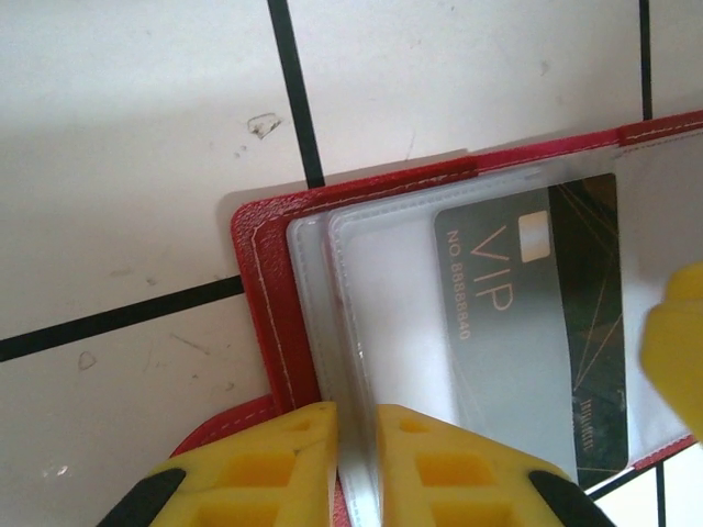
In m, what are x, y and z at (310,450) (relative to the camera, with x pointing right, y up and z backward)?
(-0.006, -0.030, -0.069)

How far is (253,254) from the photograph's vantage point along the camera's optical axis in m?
0.086

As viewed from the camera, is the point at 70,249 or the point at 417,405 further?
the point at 417,405

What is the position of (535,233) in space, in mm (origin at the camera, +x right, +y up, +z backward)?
(44, 8, -101)

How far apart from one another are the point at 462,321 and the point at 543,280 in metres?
0.023

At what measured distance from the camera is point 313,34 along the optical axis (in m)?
0.087

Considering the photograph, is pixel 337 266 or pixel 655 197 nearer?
pixel 337 266

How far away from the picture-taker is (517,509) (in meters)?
0.055

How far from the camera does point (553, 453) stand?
0.116 meters

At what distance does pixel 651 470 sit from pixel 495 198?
0.125m

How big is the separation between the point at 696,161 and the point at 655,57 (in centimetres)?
3.2

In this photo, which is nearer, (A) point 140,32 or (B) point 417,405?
(A) point 140,32

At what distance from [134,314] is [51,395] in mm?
21

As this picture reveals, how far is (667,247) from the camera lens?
121 millimetres

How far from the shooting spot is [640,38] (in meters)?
0.116

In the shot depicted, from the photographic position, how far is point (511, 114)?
106 millimetres

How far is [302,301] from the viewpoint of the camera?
8.8 cm
